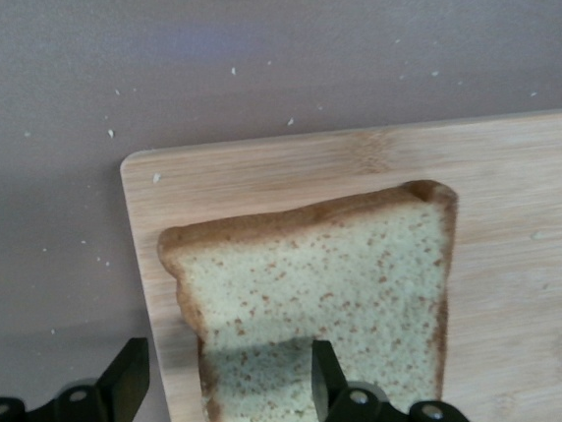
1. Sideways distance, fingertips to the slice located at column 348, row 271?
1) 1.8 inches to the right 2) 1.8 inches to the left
1)
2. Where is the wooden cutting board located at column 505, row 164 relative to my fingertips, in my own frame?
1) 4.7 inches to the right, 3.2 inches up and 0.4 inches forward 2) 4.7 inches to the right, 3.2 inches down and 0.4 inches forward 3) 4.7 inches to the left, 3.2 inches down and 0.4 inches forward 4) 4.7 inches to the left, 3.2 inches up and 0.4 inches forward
1)
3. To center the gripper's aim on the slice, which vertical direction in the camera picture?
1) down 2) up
2)
